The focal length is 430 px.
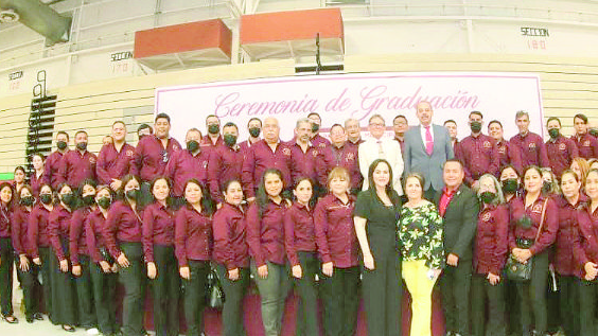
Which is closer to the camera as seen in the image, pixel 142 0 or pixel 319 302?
pixel 319 302

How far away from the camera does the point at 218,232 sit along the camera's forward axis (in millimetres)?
3503

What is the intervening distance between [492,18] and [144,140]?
27.0ft

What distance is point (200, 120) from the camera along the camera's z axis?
6.06m

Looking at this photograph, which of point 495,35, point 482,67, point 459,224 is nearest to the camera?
point 459,224

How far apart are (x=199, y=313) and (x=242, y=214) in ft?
2.93

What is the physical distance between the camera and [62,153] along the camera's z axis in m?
5.40

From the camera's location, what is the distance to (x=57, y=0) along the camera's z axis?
12.8m

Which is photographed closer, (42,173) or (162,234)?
(162,234)

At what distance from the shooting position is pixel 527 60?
7.84m

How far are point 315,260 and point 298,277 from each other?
0.20 metres

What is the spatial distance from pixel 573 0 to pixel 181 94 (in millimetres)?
9641

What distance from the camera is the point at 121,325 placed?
4.11 metres

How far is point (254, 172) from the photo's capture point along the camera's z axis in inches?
180

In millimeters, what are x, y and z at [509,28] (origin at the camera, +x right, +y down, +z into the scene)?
(4974, -3291, 9622)

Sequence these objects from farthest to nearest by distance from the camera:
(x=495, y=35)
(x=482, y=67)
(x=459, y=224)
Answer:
(x=495, y=35)
(x=482, y=67)
(x=459, y=224)

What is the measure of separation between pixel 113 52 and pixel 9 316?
8.54 m

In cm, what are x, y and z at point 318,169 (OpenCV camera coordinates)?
(22, 1, 444)

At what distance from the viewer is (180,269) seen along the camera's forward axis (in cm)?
353

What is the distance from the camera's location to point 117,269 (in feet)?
12.7

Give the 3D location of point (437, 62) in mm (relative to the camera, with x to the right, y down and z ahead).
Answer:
(2661, -2018, 7943)

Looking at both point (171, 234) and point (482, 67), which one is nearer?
point (171, 234)

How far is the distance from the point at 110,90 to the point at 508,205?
8.44 m
